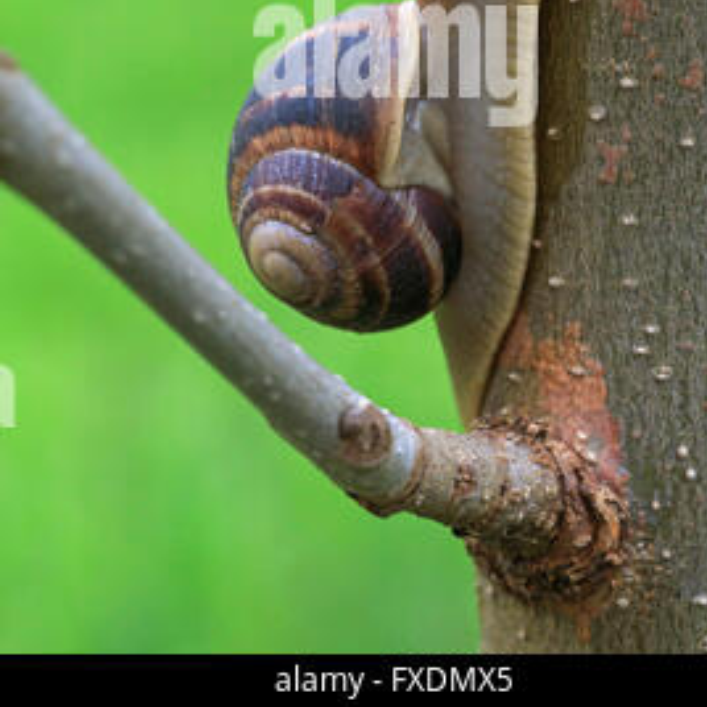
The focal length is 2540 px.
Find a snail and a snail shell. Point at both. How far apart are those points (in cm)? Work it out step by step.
Snail: at (397, 138), depth ≈ 27.5 cm
Snail shell: at (346, 175), depth ≈ 27.5 cm
Gap across the image ≈ 0.7 cm
Depth gap = 27.5 - 27.5 = 0.0 cm
Distance = sqrt(gap across the image^2 + depth gap^2) = sqrt(0.7^2 + 0.0^2) = 0.7 cm
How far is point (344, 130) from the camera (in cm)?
27.4
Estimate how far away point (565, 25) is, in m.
0.251
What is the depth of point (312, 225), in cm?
27.1
